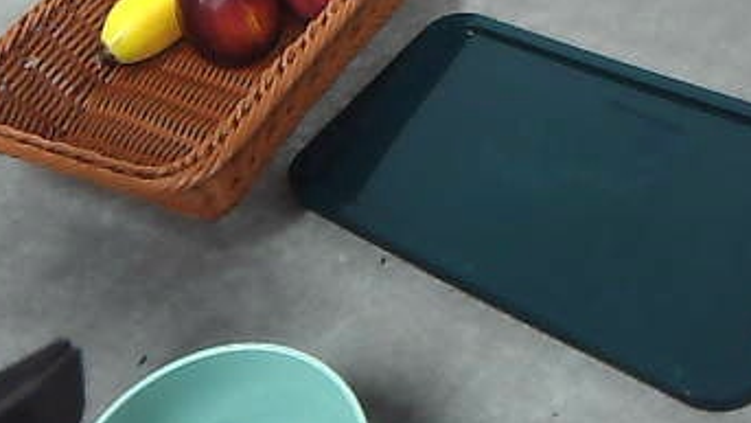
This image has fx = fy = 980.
Measured at the fingertips, my distance to the dark tray near (x=592, y=200) is thirty-seven centimetres.
